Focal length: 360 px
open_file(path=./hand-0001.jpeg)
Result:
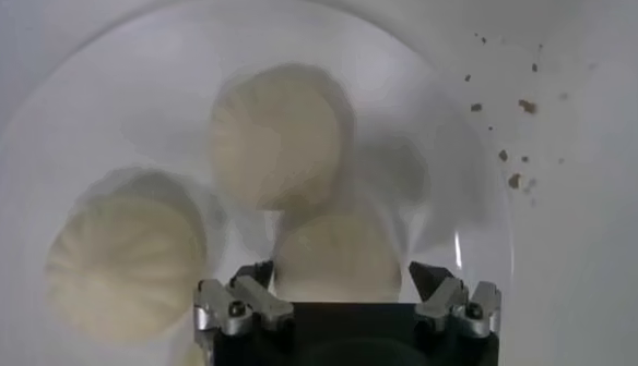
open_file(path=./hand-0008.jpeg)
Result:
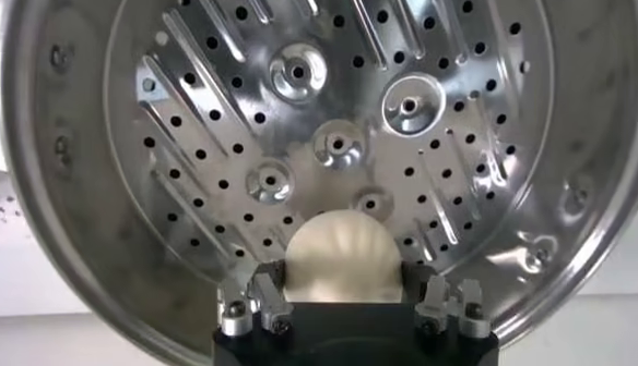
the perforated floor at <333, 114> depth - 8.9 in.
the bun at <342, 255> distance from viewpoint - 8.5 in.
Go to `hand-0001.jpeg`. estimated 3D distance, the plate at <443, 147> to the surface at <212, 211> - 6.2 in.
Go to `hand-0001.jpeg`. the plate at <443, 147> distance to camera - 9.5 in.
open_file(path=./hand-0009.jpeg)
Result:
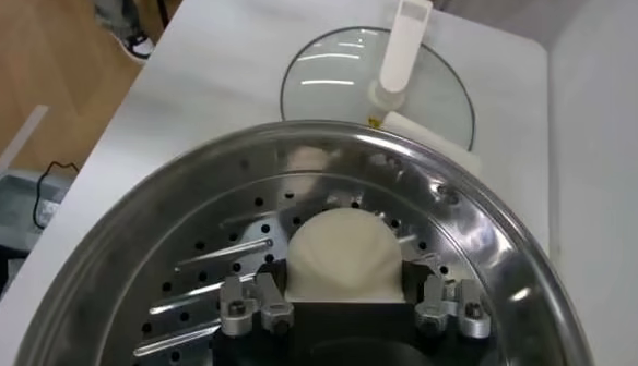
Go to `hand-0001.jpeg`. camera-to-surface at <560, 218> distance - 10.2 in.
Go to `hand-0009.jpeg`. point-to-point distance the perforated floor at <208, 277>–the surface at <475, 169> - 8.4 in.
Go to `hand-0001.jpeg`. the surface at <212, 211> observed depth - 9.0 in.
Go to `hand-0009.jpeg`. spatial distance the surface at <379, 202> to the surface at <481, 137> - 11.9 in.
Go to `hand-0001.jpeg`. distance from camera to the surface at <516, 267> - 10.0 in.
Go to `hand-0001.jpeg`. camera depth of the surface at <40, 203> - 8.3 in.
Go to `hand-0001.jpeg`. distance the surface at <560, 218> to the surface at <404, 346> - 7.6 in.
